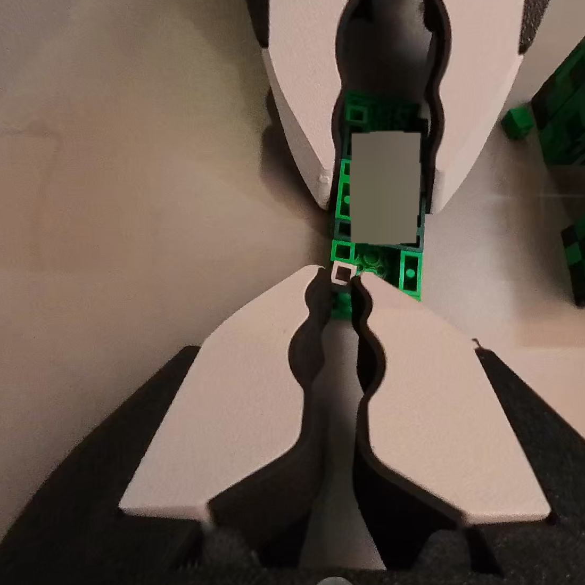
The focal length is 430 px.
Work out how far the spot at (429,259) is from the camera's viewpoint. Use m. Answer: 0.167 m
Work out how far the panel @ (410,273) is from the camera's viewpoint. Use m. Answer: 0.147 m
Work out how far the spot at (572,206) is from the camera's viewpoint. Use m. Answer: 0.178 m
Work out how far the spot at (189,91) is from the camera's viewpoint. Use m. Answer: 0.186 m
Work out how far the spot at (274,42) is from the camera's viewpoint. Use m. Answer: 0.141 m
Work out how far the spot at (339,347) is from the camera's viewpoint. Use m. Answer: 0.156 m
